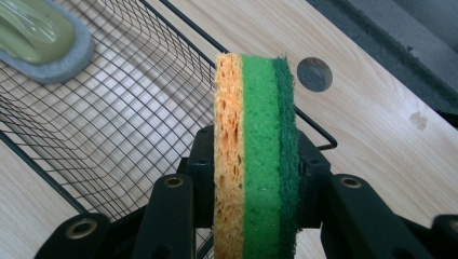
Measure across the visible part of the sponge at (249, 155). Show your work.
True size ≈ 2.5 cm
Opposite edges: (215, 155), (297, 155)
Apparent size = 297 - 215 = 82 px
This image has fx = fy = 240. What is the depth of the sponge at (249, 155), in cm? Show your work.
Distance from the camera = focal length · true size / apparent size = 240 · 2.5 / 82 = 7.3 cm
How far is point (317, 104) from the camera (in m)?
0.292
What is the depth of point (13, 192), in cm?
21.7
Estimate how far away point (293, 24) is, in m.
0.316
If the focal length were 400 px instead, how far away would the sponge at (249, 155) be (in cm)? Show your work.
Distance from the camera = focal length · true size / apparent size = 400 · 2.5 / 82 = 12.2 cm
